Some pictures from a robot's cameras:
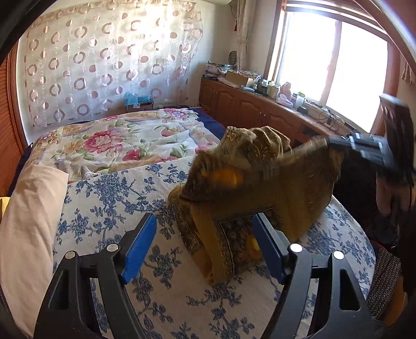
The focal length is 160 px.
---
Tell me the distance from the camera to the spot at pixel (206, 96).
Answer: 199 centimetres.
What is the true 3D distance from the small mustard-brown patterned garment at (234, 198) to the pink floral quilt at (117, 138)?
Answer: 86 centimetres.
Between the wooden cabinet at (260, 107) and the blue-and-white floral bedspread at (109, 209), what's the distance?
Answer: 153 centimetres.
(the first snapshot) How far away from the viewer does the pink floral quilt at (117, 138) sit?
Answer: 80 centimetres.
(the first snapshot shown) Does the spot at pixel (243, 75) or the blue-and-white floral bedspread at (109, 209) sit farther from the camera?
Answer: The spot at pixel (243, 75).
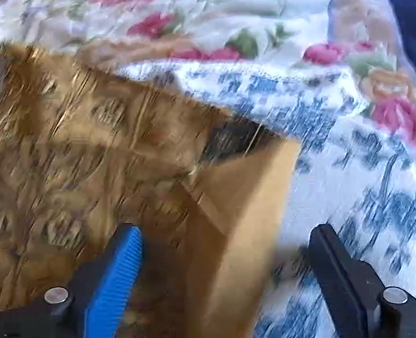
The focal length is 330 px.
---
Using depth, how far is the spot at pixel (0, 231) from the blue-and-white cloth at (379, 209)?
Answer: 16 centimetres.
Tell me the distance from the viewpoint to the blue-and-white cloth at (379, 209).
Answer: 12 centimetres.
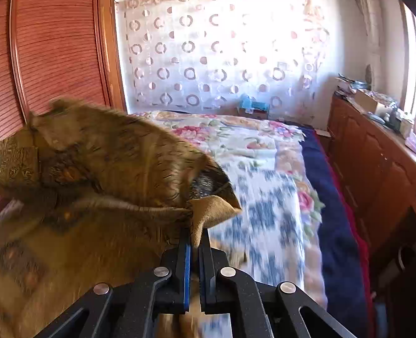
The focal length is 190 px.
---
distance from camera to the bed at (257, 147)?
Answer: 104 centimetres.
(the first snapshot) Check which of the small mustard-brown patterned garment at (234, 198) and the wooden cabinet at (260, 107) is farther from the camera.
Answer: The wooden cabinet.
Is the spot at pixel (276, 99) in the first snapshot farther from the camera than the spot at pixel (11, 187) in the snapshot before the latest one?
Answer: Yes.
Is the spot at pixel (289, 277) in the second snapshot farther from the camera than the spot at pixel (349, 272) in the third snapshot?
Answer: No.
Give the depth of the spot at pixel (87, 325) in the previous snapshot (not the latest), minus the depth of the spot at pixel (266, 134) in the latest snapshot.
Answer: -115 centimetres.
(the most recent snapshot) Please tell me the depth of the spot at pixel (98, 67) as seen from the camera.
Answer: 104 centimetres.
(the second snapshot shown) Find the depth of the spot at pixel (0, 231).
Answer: 13 centimetres.
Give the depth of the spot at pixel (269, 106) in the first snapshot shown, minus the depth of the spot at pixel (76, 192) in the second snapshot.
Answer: 116 centimetres.
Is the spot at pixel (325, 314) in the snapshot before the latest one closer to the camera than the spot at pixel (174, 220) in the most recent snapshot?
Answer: Yes.
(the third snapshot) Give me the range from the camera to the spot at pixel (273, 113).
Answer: 206 centimetres.
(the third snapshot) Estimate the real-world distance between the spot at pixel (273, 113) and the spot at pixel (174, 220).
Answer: 219 centimetres.
